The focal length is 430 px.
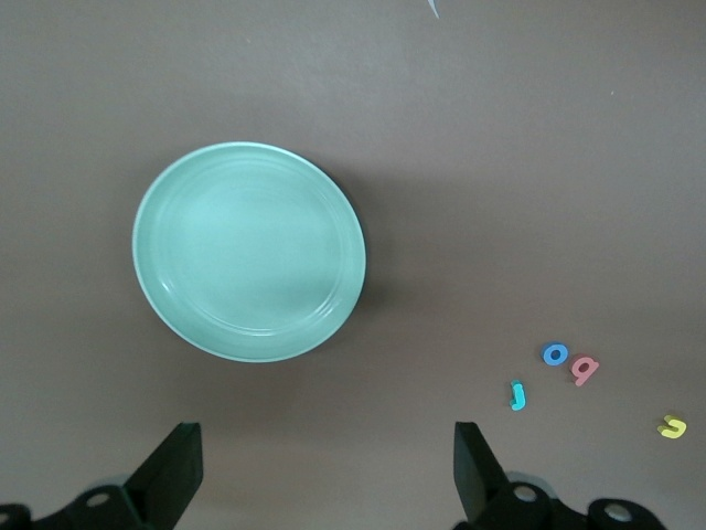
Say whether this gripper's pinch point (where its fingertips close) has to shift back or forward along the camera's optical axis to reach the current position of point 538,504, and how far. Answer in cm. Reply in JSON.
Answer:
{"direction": "back", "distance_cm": 6.5}

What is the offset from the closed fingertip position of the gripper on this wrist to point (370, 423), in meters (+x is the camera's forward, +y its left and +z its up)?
(0.293, -0.025, -0.102)

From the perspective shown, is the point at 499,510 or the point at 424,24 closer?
the point at 499,510

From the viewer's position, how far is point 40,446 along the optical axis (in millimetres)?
453

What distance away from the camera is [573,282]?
414 mm

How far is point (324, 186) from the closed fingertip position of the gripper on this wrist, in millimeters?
235

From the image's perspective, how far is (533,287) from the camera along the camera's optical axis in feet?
1.358

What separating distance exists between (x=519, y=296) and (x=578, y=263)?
0.064 metres

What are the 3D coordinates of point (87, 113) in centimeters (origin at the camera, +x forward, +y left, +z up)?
(35.0, 22.2, 12.9)

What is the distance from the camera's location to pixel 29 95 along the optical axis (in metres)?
0.344

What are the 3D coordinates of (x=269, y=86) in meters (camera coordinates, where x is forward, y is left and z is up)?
(0.349, 0.071, 0.150)

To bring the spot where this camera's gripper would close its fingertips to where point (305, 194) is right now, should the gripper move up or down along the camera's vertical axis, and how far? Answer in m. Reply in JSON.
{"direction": "up", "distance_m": 0.127}

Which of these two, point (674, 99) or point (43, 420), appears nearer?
point (674, 99)

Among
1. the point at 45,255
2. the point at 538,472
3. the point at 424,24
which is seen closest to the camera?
the point at 424,24

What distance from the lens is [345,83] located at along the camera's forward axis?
0.351 metres

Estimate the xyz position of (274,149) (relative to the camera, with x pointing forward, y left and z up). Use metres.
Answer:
(0.342, 0.066, 0.096)

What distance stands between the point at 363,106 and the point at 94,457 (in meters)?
0.459

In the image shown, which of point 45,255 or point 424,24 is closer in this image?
point 424,24

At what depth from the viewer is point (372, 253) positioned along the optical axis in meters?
0.398

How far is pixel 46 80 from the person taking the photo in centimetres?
34.1

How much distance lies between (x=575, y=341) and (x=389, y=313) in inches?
7.65

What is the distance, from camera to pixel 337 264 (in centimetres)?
39.1

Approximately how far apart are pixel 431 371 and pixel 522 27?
321 mm

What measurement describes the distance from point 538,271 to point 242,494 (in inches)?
15.90

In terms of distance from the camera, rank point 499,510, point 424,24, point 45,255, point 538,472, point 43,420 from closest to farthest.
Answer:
1. point 499,510
2. point 424,24
3. point 45,255
4. point 43,420
5. point 538,472

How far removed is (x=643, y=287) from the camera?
1.371 ft

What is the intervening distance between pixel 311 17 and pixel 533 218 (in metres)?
0.256
